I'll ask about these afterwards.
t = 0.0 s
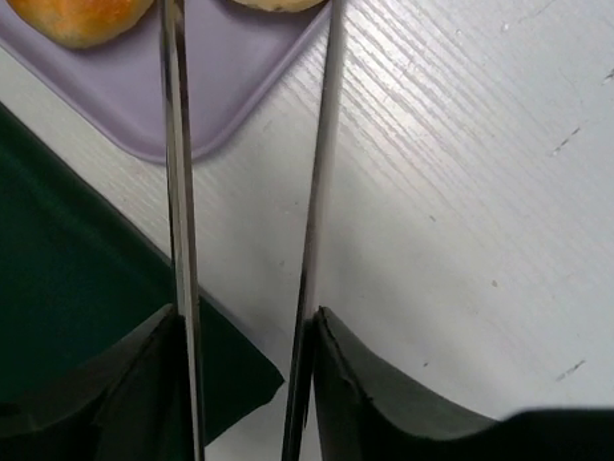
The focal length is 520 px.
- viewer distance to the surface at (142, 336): 4 inches
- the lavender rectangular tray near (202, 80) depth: 9 inches
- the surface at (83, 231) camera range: 9 inches
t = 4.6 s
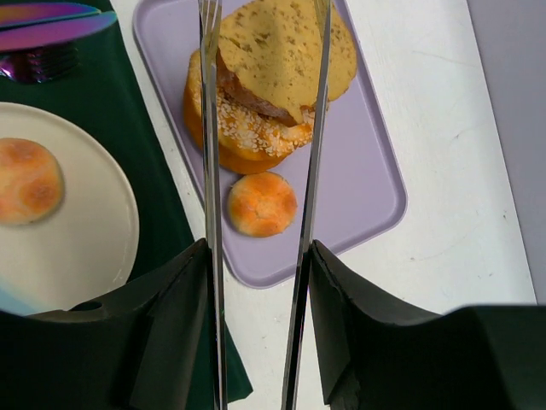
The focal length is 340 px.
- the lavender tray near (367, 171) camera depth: 15 inches
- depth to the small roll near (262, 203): 12 inches
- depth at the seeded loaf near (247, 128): 10 inches
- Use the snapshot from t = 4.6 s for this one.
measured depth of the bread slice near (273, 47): 9 inches
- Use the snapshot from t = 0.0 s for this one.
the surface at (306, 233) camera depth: 9 inches
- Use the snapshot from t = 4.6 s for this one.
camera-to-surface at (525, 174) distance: 17 inches
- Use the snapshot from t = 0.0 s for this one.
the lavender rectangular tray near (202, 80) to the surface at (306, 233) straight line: 3 inches
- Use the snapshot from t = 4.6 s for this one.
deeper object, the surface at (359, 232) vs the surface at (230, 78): the surface at (359, 232)
